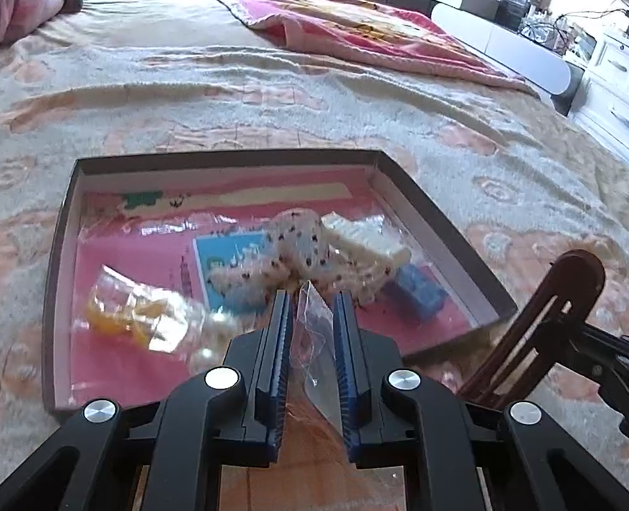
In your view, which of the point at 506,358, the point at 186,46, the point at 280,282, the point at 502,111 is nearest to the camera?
the point at 506,358

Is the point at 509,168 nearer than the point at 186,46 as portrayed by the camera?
Yes

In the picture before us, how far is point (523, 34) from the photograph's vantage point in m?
1.76

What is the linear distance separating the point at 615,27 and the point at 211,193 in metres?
2.12

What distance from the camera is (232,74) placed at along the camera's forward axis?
56.4cm

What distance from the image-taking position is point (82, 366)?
7.84 inches

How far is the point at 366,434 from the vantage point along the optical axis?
6.8cm

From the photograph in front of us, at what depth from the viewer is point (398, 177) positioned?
38.1cm

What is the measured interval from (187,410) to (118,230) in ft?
0.86

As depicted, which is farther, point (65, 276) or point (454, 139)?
point (454, 139)

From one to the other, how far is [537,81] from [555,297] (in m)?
1.85

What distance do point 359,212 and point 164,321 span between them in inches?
8.54

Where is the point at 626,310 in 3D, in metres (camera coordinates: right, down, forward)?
(0.348, 0.074, 0.338)

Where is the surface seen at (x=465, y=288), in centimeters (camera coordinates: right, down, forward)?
(12.4, 2.9, 30.8)

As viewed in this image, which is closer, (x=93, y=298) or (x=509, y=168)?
(x=93, y=298)

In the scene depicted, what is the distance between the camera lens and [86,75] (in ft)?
1.62

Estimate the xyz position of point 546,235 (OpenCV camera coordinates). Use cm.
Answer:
(27.3, -1.6, 41.0)

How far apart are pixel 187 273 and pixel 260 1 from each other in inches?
47.50

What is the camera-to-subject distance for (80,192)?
288 mm

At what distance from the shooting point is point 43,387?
152 mm

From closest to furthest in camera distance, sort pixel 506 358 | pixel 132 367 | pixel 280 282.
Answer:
pixel 506 358, pixel 132 367, pixel 280 282

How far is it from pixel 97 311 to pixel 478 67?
3.455 feet

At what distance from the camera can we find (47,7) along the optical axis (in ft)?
2.08
